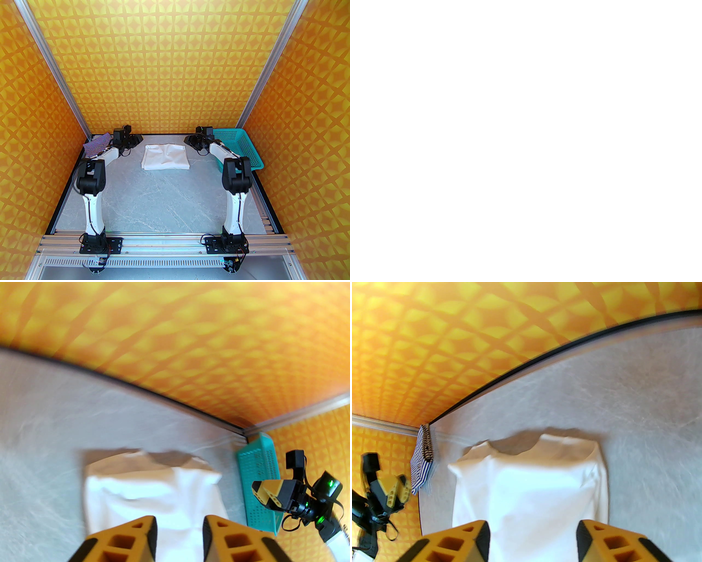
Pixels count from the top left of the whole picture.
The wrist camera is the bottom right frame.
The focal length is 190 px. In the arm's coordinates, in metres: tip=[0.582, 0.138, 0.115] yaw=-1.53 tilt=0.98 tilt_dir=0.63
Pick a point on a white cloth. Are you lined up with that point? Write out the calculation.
White cloth: pixel (527, 489)
Where the gripper would land, going straight down: (594, 501)
Error right in the image ≈ -0.089 m
Error up in the image ≈ 0.015 m
Image right, in the arm's axes = (cos(yaw), sin(yaw)) = (cos(-1.53), sin(-1.53)) = (0.041, -0.999)
Image up, in the arm's axes = (-sin(yaw), cos(yaw)) = (0.999, 0.041)
Move = error right × image right + error up × image up = -0.089 × (0.041, -0.999) + 0.015 × (0.999, 0.041) = (0.011, 0.090) m
Target = tip + move = (0.582, 0.138) + (0.011, 0.090) = (0.593, 0.228) m
Length of the move = √(0.011² + 0.090²) = 0.091 m
Lined up (within 0.02 m)? 0.091 ≥ 0.02, so no
